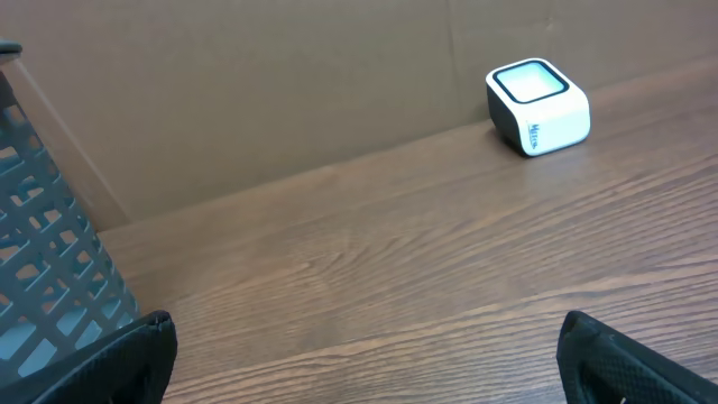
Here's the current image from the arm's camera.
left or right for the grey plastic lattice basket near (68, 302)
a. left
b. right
a
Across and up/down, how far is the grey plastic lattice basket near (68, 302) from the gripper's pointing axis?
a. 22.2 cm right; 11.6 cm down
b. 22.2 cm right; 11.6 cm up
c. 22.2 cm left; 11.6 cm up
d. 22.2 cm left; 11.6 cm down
d
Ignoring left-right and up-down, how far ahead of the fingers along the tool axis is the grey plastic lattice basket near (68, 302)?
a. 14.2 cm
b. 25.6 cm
a
